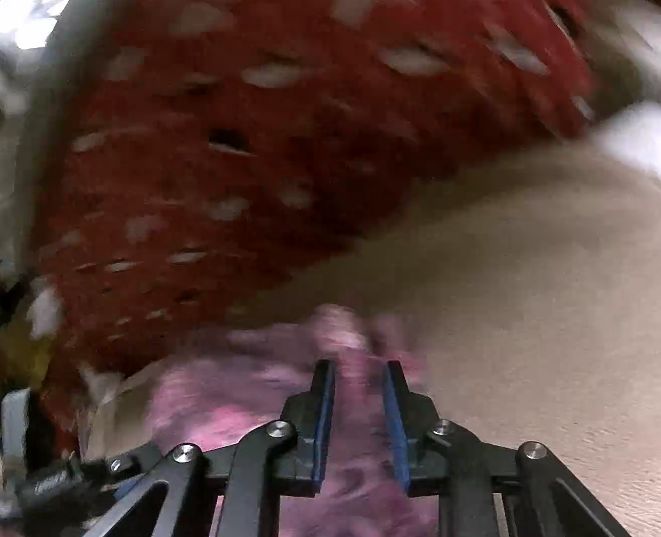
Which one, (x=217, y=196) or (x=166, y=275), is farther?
(x=166, y=275)

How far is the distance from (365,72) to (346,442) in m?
0.223

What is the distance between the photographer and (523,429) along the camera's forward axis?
0.239 feet

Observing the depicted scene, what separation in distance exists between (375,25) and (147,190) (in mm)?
243

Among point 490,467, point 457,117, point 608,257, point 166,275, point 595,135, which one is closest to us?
point 490,467

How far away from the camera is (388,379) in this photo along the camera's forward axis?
0.334ft

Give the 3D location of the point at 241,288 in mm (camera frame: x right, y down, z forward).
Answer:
(-104, 23, 352)

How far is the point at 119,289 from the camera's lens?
1.194 ft

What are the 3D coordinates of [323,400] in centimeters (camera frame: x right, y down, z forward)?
(-0.3, 4.2, 9.3)

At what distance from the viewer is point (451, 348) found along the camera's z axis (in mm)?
110

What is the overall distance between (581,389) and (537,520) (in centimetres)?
4.7

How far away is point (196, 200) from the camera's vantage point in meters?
0.269

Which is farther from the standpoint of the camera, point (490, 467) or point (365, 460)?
point (365, 460)

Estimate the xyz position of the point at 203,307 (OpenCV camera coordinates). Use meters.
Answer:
(-0.167, 0.049, 0.382)

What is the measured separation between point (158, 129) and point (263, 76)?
0.336ft

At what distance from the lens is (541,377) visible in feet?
0.257

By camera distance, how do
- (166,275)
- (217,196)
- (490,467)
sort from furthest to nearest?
(166,275), (217,196), (490,467)

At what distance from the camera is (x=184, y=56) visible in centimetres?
17.5

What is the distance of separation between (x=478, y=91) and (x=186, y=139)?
9.23 inches

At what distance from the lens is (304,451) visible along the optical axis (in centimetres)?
7.1

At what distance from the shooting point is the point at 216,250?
312 millimetres

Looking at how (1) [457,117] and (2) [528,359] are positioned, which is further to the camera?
(1) [457,117]

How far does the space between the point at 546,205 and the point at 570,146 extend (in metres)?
0.049
